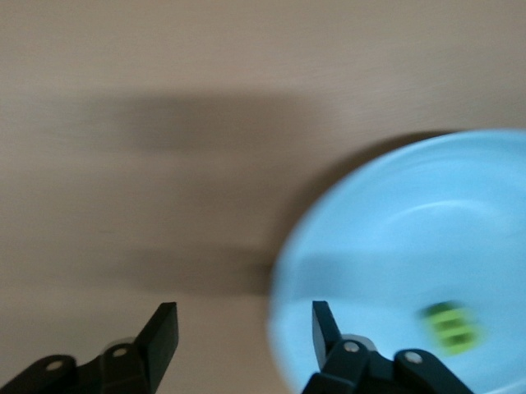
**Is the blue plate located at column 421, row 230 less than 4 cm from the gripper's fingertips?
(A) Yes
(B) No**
(B)

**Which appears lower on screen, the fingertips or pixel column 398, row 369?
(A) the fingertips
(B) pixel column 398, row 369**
(B)

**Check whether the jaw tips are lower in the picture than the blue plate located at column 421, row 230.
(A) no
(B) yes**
(B)

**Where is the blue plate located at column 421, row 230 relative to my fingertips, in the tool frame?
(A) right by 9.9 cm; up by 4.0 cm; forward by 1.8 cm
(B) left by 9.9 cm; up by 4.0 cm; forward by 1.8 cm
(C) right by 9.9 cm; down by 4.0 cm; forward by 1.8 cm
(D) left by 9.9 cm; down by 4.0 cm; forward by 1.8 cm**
(A)

